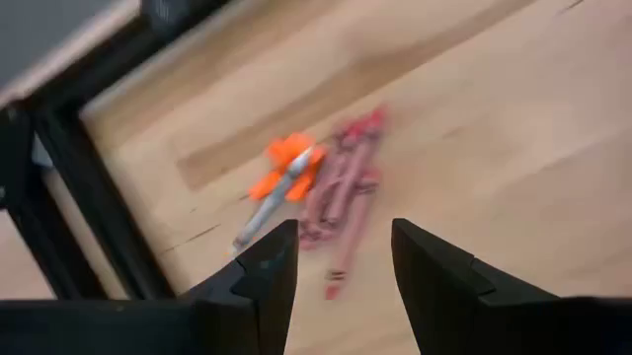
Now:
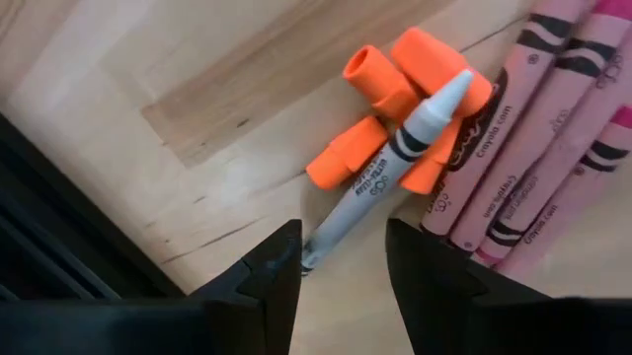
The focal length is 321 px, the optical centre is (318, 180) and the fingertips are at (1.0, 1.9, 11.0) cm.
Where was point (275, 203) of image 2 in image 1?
[231, 213]
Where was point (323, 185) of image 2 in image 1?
[255, 200]
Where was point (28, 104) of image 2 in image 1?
[121, 155]
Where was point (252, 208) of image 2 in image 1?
[219, 216]
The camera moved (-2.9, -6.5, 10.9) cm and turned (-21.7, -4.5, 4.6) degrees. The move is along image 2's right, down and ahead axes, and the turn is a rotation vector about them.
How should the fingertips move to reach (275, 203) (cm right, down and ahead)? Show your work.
In image 1: (231, 213)
Lens distortion: small
Corrected for the turn = (231, 213) rotated by (21.7, 4.5, -4.6) degrees = (254, 96)
Parallax in y = 96 - 203 = -107 px
Pixels from centre = 96 - 180 = -84 px
Depth = (focal length × move down - pixels from centre × move ahead) / parallax = (321 × (-6.5) - (-84) × 10.9) / (-107) = (-2086.5 - (-915.6)) / (-107) = -1170.9 / (-107) = 10.9 cm
Right of the camera = (x - centre x) × depth / focal length = (275 - 318) × 10.9 / 321 = -1.5 cm
Down from the camera = (y - centre y) × depth / focal length = (203 - 180) × 10.9 / 321 = 0.8 cm
From the fingertips = (right, down, depth) - fingertips = (-1.5, 0.8, 10.9) - (1.0, 1.9, 11.0) = (-2.5, -1.1, -0.1) cm
Would closing now pinch that exact spot? maybe
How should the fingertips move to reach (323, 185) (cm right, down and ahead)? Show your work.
In image 1: (255, 200)
Lens distortion: small
Corrected for the turn = (255, 200) rotated by (21.7, 4.5, -4.6) degrees = (276, 80)
Parallax in y = 80 - 185 = -105 px
Pixels from centre = 80 - 180 = -100 px
Depth = (focal length × move down - pixels from centre × move ahead) / parallax = (321 × (-6.5) - (-100) × 10.9) / (-105) = (-2086.5 - (-1090)) / (-105) = -996.5 / (-105) = 9.5 cm
Right of the camera = (x - centre x) × depth / focal length = (323 - 318) × 9.5 / 321 = 0.1 cm
Down from the camera = (y - centre y) × depth / focal length = (185 - 180) × 9.5 / 321 = 0.1 cm
From the fingertips = (right, down, depth) - fingertips = (0.1, 0.1, 9.5) - (1.0, 1.9, 11.0) = (-0.9, -1.8, -1.5) cm
Would closing now pinch that exact spot? no
